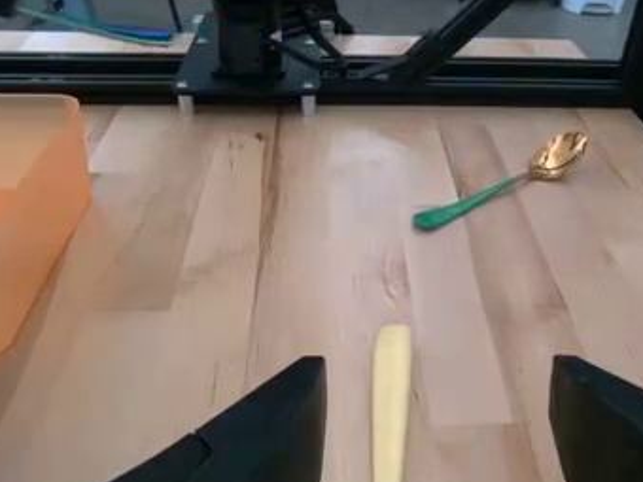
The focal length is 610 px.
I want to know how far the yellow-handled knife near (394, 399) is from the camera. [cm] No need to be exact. Approximately 29 centimeters.
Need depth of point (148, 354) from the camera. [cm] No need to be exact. Approximately 33 centimeters.
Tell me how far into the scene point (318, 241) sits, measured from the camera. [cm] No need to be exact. Approximately 40 centimeters.
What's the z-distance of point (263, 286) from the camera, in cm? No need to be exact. Approximately 37 centimeters.
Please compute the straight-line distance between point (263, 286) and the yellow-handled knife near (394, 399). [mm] Approximately 113 millimeters.
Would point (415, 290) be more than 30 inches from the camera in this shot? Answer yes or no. No.
